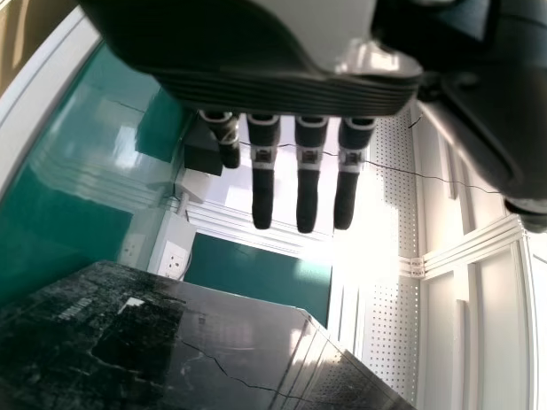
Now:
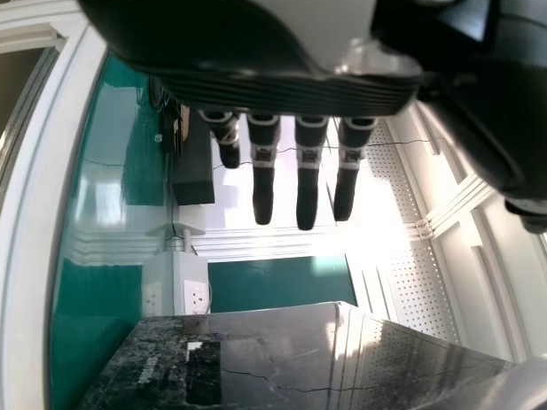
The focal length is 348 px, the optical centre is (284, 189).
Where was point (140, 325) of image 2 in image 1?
[95, 265]
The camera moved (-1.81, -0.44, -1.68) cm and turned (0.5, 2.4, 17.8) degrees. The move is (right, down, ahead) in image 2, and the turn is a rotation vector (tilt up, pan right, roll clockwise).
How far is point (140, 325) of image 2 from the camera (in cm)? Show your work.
In image 1: (95, 265)
Lens distortion: too large to triangulate
Depth by eye ≈ 29.2 cm
